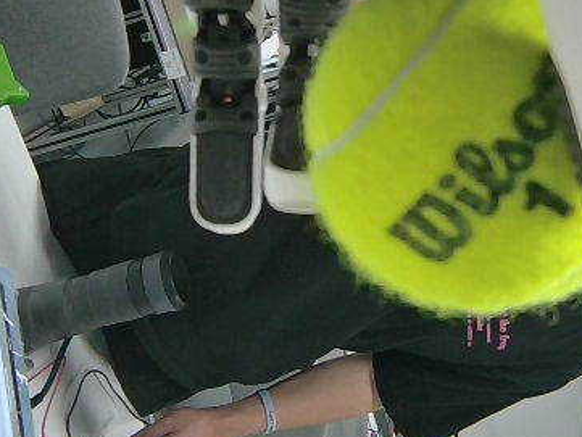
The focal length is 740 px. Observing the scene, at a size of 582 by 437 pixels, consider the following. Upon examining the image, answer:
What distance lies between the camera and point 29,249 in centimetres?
101.9

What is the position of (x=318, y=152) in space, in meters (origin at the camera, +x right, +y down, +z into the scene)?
(0.004, -0.010, 0.111)

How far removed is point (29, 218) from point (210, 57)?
908mm

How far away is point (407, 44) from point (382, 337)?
3.531ft

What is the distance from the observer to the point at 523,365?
3.786ft

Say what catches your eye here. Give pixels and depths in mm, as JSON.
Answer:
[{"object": "ball", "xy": [455, 141], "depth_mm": 100}]

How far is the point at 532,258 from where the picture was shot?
0.342 feet

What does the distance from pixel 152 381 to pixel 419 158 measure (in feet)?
3.636

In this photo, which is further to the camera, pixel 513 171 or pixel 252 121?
pixel 252 121

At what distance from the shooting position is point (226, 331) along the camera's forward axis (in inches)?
42.70

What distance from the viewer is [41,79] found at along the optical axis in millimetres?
1159

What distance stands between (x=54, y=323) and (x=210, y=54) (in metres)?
0.809

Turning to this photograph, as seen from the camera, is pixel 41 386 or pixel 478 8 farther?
pixel 41 386

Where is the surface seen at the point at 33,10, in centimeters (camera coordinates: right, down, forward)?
(-39.6, -32.0, 113.9)

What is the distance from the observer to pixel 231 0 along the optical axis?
15.9 cm

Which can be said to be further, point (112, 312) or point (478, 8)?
point (112, 312)

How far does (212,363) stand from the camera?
1.115 meters

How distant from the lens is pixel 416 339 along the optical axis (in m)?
1.147
